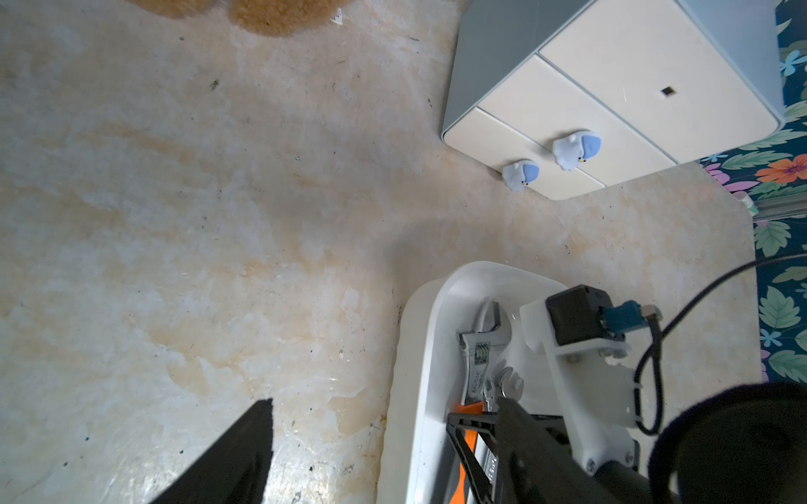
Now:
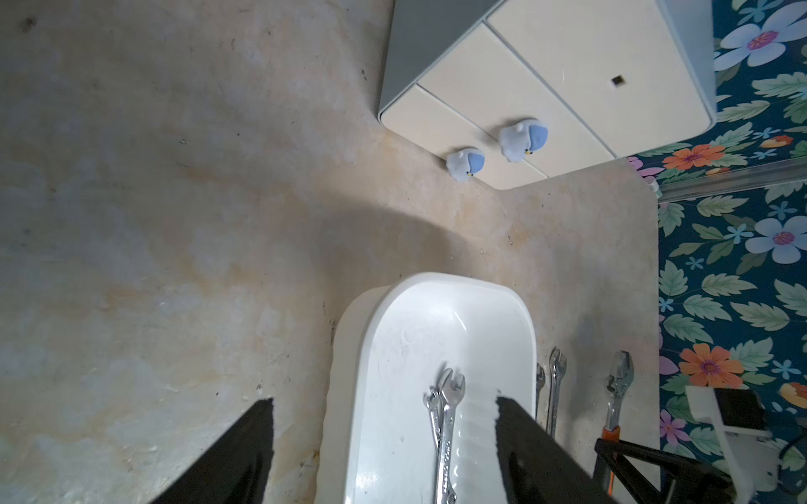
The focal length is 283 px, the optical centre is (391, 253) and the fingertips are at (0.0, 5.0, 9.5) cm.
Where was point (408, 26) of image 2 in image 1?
[469, 61]
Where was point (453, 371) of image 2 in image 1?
[510, 369]
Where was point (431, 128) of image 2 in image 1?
[488, 143]
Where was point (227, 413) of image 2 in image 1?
[317, 369]
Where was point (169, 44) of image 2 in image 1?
[293, 90]
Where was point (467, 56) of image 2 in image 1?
[522, 82]
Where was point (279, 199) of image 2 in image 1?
[361, 203]
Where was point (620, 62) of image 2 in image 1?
[667, 75]
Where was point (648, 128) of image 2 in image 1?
[709, 132]
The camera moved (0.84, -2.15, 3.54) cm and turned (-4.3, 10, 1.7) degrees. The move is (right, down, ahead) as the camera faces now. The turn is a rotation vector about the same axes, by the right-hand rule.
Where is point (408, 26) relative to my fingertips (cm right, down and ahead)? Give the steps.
Match in image 1: (469, 61)
Lens distortion: small
With the camera's turn undone = (469, 61) rotated by (4.3, -10, -1.7) degrees = (415, 33)
Shift in x = 415 - 408 = 7 px, too small to triangulate
Depth ≈ 20.9 cm
Right of the camera ≈ 1.3 cm
Down from the camera ≈ -15.8 cm
Offset = (right, down, depth) - fingertips = (1.3, -15.8, 20.9) - (0.0, 5.0, 9.5) = (1.3, -20.8, 11.4) cm
Between the fingers? no
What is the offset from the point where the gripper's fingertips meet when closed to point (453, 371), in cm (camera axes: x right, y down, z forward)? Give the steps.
Match in image 1: (510, 369)
Lens distortion: small
With the camera's turn undone = (510, 369) rotated by (4.3, -10, -1.7) degrees = (456, 337)
Shift in y = 337 - 371 = -34 px
Pixels from centre = 337 - 253 = 84 px
Depth = (focal length × move down - pixels from centre × move ahead) / shift = (283 × (-2.15) - 84 × 3.54) / (-34) = (-608.45 - 297.36) / (-34) = -905.81 / (-34) = 26.6 cm
Right of the camera ≈ 5.9 cm
Down from the camera ≈ 10.4 cm
Offset = (right, down, depth) - fingertips = (5.9, 10.4, 26.6) - (0.0, 5.0, 9.5) = (5.9, 5.4, 17.1) cm
Between the fingers? no
